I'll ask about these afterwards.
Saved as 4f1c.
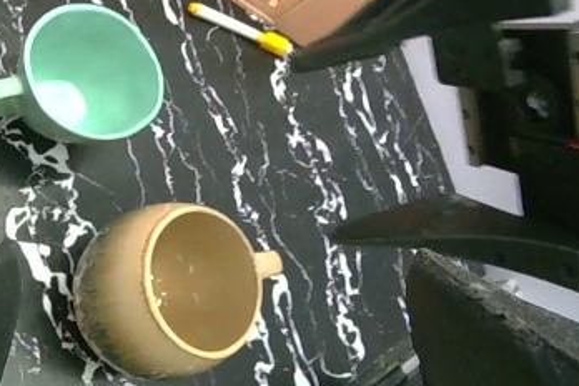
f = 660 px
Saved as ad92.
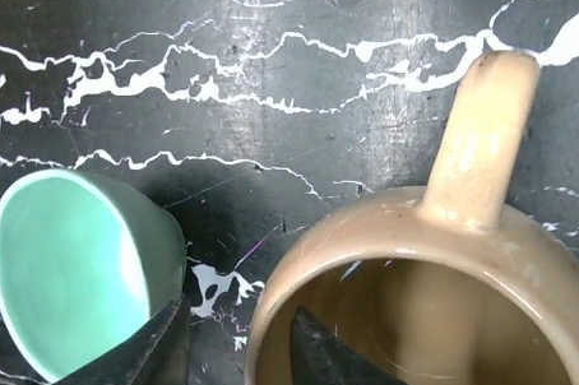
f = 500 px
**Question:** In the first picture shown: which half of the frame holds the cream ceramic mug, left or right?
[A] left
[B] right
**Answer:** A

